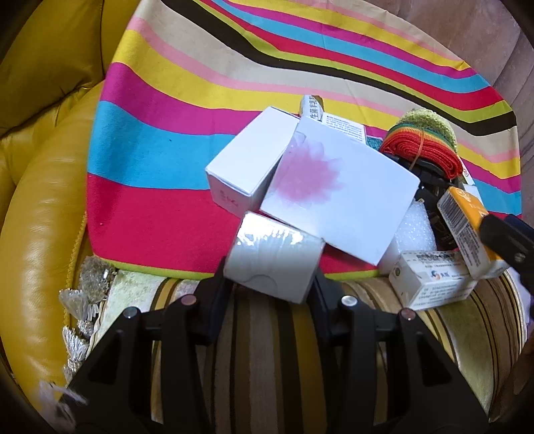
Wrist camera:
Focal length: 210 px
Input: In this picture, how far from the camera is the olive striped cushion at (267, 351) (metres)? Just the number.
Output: 0.082
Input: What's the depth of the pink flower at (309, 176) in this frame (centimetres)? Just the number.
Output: 11.9
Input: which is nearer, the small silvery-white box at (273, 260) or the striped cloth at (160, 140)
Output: small silvery-white box
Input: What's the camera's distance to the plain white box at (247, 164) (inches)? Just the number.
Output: 5.0
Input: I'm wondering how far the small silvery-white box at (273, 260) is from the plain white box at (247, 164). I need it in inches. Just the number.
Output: 2.6
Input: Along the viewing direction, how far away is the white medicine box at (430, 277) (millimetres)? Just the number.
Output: 86
